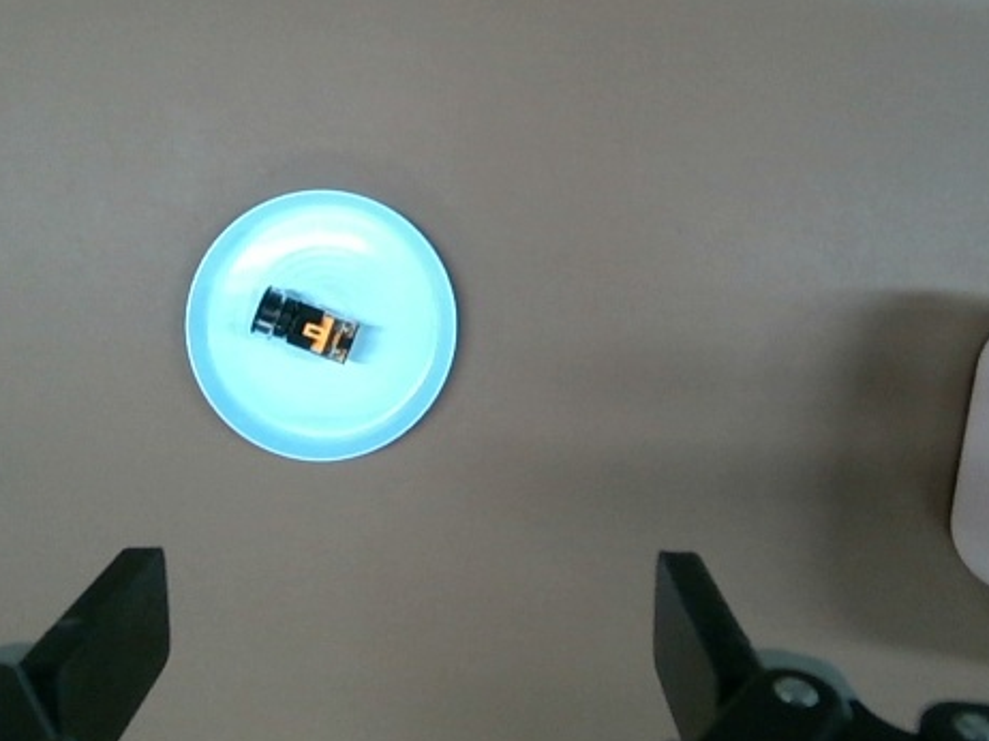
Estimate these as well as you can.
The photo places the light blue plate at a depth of 58.3 cm.
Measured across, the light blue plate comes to 18.6 cm.
